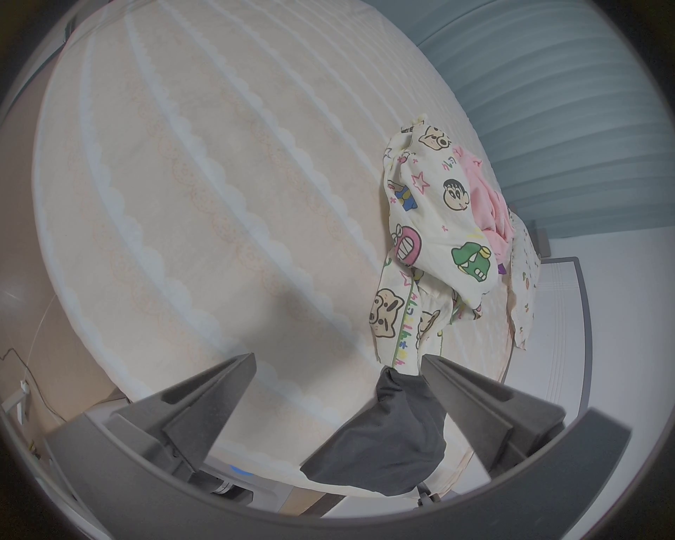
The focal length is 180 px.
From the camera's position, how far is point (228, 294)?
12.0 cm

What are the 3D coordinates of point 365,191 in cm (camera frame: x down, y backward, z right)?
(-8.9, -19.7, 3.4)

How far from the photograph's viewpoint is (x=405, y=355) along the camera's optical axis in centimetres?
16.7

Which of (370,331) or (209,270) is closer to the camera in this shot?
(209,270)

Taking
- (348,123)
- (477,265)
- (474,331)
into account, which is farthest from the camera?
(474,331)

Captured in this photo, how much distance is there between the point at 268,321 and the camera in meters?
0.134

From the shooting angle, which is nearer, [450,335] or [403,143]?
[403,143]

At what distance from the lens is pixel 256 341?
12.7 cm

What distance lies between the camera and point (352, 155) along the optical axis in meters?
0.190

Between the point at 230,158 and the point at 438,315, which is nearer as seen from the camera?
the point at 230,158

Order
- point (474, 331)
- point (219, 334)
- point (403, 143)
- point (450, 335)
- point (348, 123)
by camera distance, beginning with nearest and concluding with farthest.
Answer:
1. point (219, 334)
2. point (348, 123)
3. point (403, 143)
4. point (450, 335)
5. point (474, 331)

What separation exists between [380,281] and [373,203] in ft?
0.298

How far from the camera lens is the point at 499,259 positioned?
27.5 centimetres

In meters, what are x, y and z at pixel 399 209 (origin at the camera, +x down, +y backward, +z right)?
(-0.062, -0.175, 0.064)

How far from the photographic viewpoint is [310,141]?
6.41 inches

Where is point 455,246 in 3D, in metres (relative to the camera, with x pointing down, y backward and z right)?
(-0.023, -0.160, 0.117)

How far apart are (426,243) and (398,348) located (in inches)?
4.15

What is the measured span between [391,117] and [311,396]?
1.308 feet

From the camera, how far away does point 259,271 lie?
134 mm

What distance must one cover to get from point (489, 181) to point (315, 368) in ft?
3.064

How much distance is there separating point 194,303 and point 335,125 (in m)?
0.229

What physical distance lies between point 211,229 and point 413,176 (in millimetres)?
206

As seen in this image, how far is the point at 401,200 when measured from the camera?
0.202 meters
